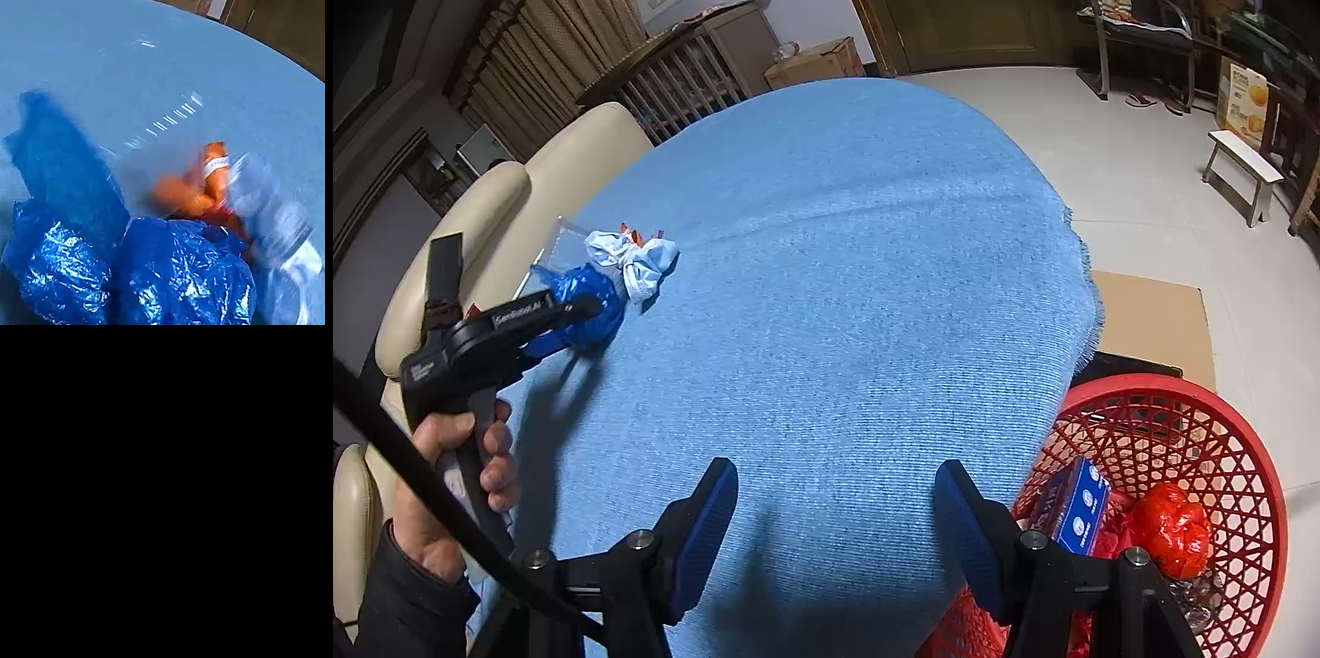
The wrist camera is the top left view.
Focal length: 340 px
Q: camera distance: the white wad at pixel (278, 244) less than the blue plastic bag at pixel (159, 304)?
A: Nope.
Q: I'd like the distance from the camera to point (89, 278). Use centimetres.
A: About 9.6 cm.
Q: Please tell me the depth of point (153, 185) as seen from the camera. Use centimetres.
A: The depth is 19.7 cm.
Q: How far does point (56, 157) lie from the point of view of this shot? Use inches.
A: That's 4.5 in.
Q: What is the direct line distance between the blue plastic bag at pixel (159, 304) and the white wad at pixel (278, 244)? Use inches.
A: That's roughly 2.2 in.
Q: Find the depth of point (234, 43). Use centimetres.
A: The depth is 44.3 cm.
